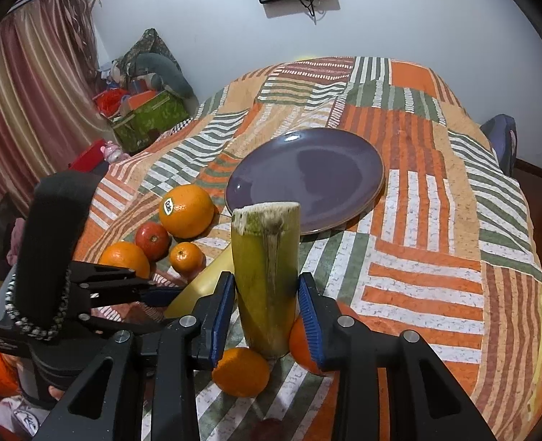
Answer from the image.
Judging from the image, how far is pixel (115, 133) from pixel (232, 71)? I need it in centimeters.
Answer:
99
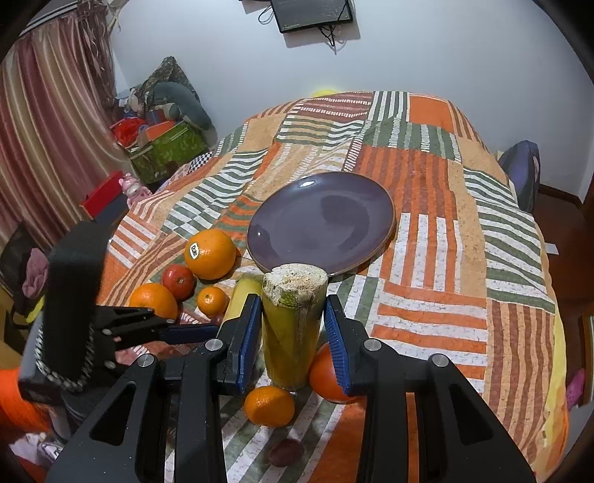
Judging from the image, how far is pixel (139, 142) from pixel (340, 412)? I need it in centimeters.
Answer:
173
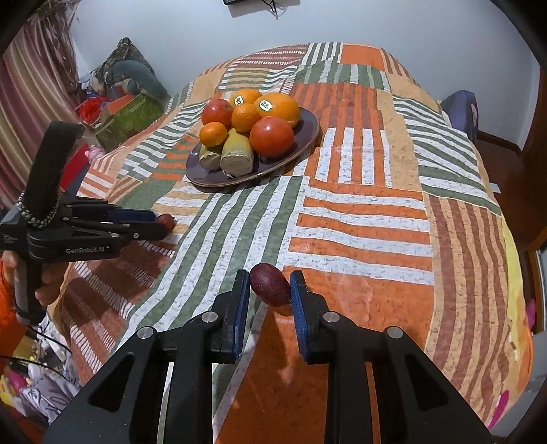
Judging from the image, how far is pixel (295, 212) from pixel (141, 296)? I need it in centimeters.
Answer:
16
